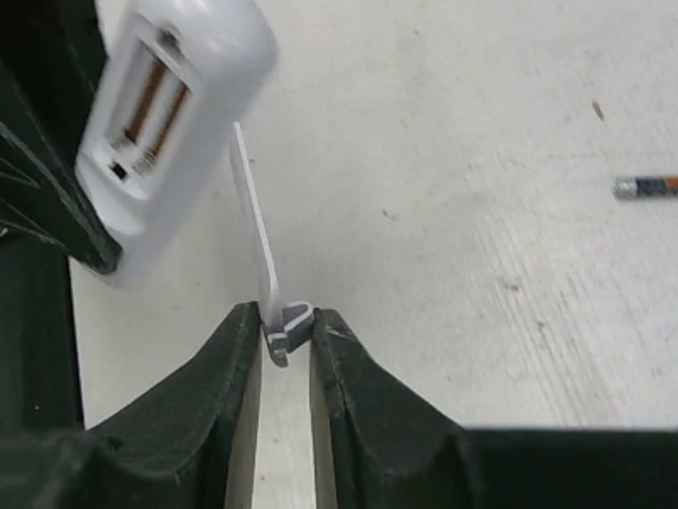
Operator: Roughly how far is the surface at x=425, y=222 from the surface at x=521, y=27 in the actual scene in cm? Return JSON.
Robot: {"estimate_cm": 13.7}
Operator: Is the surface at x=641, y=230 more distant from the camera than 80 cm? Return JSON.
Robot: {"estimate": false}
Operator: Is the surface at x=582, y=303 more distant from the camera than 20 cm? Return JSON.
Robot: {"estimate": true}
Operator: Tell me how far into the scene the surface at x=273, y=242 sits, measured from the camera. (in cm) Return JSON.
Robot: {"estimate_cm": 40.7}
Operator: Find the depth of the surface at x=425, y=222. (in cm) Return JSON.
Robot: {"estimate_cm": 38.5}
